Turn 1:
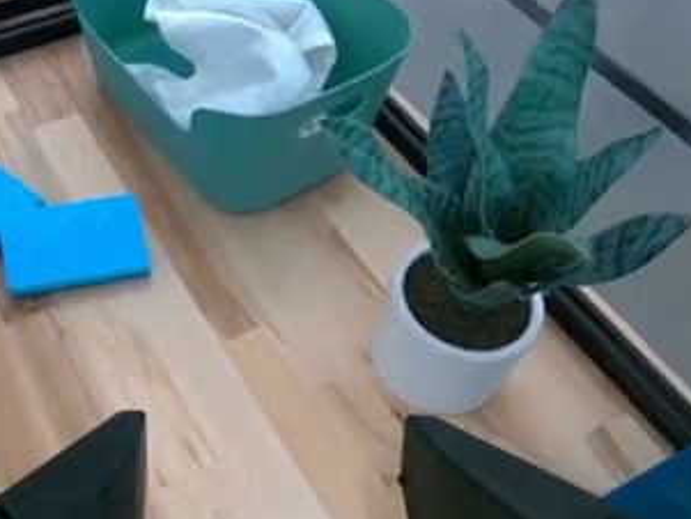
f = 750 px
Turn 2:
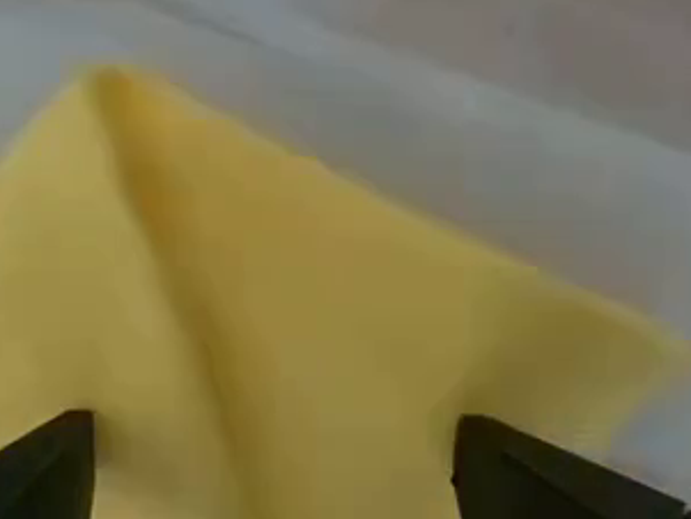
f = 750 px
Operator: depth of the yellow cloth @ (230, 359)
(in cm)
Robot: 10.9 cm
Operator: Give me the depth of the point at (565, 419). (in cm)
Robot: 11.6 cm
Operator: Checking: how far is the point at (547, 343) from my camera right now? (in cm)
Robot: 11.2 cm
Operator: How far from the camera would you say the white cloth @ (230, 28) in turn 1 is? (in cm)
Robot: 55.3 cm
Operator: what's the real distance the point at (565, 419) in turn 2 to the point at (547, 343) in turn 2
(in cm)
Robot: 1.3 cm
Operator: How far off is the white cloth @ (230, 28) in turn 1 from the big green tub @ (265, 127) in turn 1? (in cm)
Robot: 9.6 cm
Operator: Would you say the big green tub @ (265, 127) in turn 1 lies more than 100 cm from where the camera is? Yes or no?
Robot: No
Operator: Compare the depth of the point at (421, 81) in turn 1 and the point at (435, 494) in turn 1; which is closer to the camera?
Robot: The point at (435, 494) in turn 1
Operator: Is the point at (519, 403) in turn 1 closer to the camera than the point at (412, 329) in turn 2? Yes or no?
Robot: No
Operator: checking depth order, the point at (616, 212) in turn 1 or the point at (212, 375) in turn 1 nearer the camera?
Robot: The point at (212, 375) in turn 1
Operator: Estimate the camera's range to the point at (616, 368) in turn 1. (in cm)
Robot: 55.5 cm
